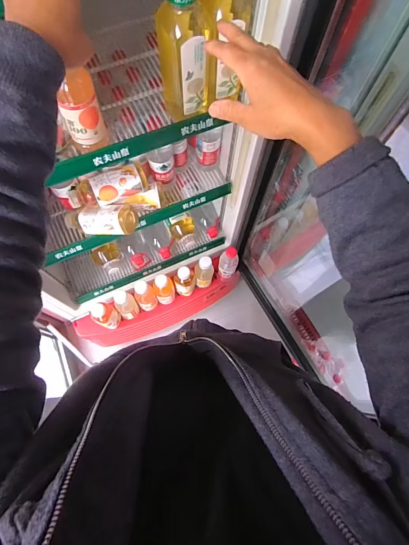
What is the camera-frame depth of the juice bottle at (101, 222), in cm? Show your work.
Edges: (65, 221), (138, 219)
Real size across the line of sight: about 17.8 cm
Apparent size = sqrt((138 - 65)^2 + (221 - 219)^2) = 73 px
Focal length: about 320 px
Distance = focal length * real size / apparent size = 320 * 17.8 / 73 = 78.0 cm
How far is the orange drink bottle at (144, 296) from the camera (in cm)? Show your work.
Edges: (138, 280), (150, 311)
Real size across the line of sight: about 10.5 cm
Apparent size = sqrt((150 - 138)^2 + (311 - 280)^2) = 33 px
Distance = focal length * real size / apparent size = 320 * 10.5 / 33 = 101.8 cm
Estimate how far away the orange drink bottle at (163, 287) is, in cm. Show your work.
Edges: (161, 273), (168, 304)
Real size across the line of sight: about 10.3 cm
Apparent size = sqrt((168 - 161)^2 + (304 - 273)^2) = 32 px
Distance = focal length * real size / apparent size = 320 * 10.3 / 32 = 103.0 cm
